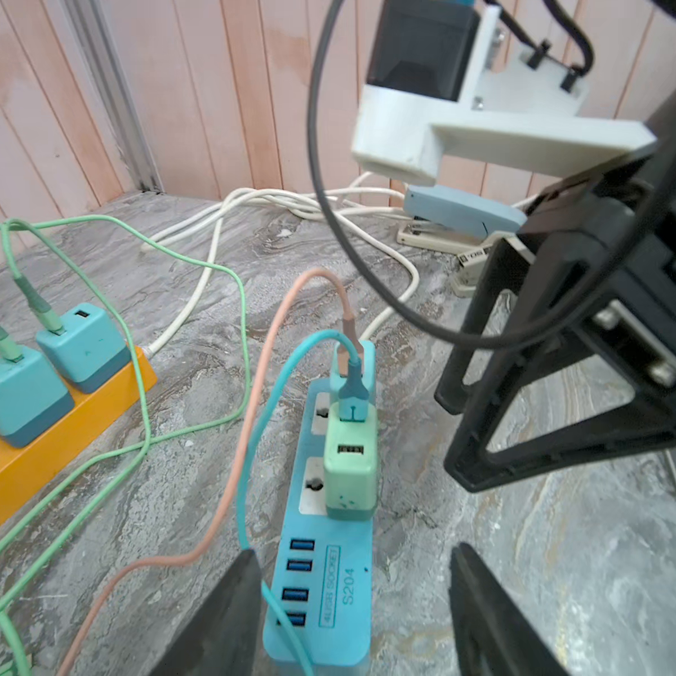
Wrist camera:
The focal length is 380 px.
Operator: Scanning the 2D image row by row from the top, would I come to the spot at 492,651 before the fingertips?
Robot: no
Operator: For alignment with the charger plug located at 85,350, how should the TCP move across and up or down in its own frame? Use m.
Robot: left: 0.180, then down: 0.029
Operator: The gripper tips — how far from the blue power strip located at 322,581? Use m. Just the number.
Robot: 0.103
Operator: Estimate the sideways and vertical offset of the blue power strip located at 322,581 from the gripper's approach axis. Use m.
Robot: left: 0.016, then down: 0.088
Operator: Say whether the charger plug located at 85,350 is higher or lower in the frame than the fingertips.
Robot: higher
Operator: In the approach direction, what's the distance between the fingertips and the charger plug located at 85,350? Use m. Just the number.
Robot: 0.161
